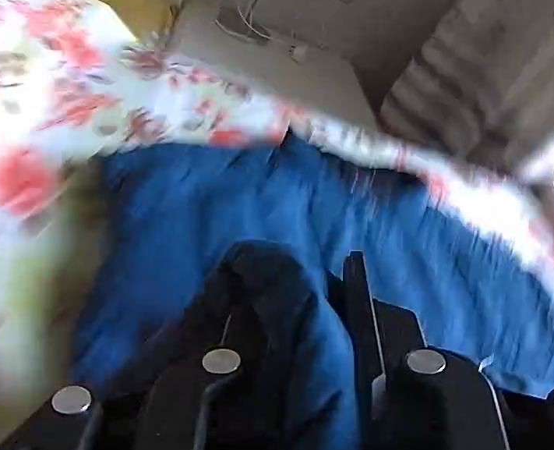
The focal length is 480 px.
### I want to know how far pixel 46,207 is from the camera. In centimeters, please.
37.0

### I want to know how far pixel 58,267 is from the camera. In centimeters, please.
33.6

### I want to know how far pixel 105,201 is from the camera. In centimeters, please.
39.0

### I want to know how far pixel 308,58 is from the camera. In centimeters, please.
126.1

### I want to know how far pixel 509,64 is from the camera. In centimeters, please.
97.5

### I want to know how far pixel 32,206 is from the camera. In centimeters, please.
36.4

